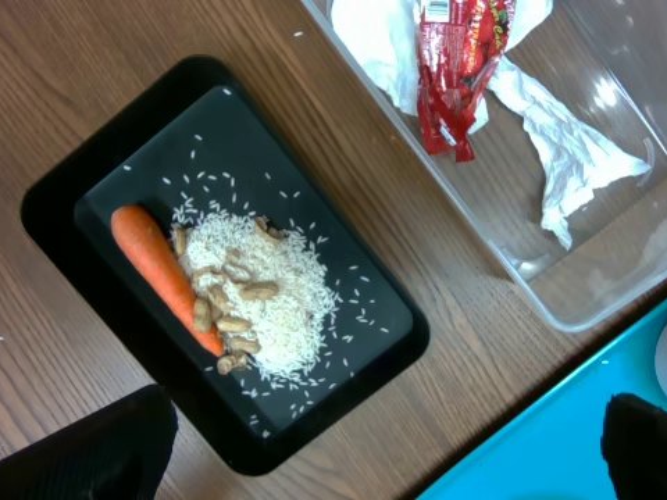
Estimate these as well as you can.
<question>The red wrapper at (459, 63): how far above or below the gripper axis, as the wrist camera sees it, in cm?</question>
<answer>5.2 centimetres up</answer>
<question>20 centimetres forward along the gripper axis — would that still leave it short of the red wrapper at (459, 63)?</question>
<answer>Yep</answer>
<question>By how much, and which way, is the red wrapper at (459, 63) off to the side of the gripper, in cm?</question>
<answer>4.8 centimetres to the right</answer>
